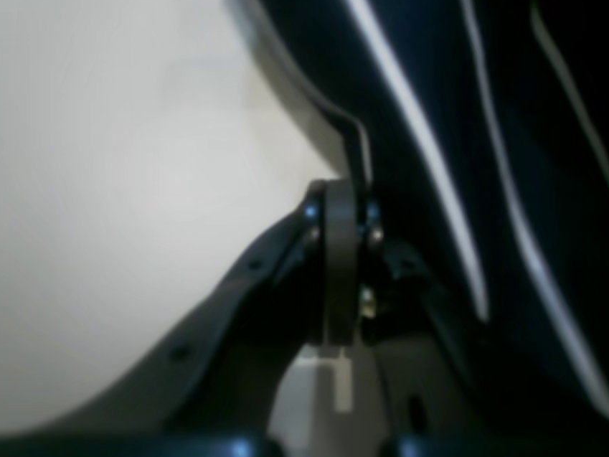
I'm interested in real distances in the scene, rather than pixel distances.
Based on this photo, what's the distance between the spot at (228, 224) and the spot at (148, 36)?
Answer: Close to 0.07 m.
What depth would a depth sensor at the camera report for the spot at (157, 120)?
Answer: 0.14 m.
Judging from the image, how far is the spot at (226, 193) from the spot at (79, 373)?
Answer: It comes to 0.08 m.
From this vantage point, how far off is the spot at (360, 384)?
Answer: The depth is 0.12 m.
